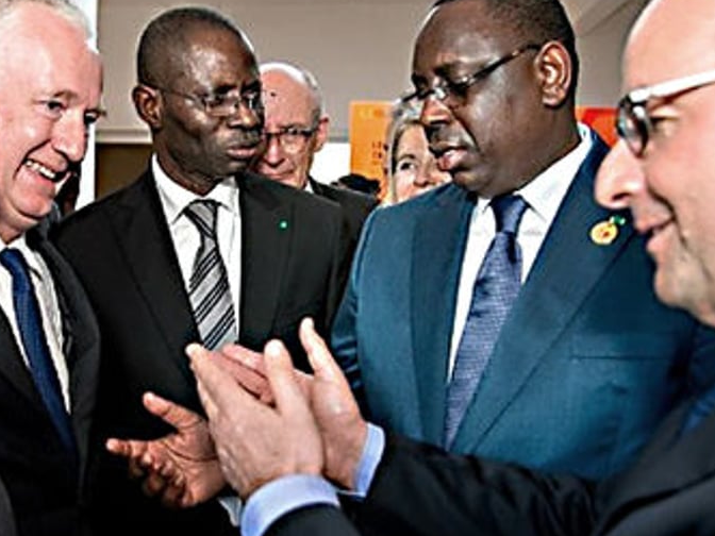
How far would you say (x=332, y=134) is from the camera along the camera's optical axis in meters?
9.88

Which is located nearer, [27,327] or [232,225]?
[27,327]

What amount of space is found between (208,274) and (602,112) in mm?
4486

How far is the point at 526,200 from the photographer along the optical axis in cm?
187

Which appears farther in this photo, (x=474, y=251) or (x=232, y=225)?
(x=232, y=225)

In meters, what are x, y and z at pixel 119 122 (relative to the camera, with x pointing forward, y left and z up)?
(9.88, 2.51, 1.54)

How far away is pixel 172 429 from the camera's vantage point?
2164 mm

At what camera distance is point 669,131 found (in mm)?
1061

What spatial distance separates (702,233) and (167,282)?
149 centimetres

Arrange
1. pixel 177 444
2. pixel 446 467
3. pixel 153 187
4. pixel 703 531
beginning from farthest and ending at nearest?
pixel 153 187
pixel 177 444
pixel 446 467
pixel 703 531

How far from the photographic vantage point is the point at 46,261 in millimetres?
1996

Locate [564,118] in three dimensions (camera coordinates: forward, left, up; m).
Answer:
(1.95, -0.40, 0.29)

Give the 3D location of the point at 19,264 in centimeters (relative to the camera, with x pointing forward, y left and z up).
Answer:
(182, 67, 1)

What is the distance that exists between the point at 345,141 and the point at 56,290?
8.04 meters

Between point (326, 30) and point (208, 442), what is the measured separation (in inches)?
333

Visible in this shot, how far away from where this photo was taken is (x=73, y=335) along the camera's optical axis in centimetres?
191

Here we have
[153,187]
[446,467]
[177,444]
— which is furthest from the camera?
[153,187]

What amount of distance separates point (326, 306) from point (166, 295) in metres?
0.44

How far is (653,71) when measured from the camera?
1.07 meters

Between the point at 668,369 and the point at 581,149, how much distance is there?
0.50 m

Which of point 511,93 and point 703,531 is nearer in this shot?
point 703,531

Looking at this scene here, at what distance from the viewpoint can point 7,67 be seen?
1845 mm

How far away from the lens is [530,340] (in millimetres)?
1657
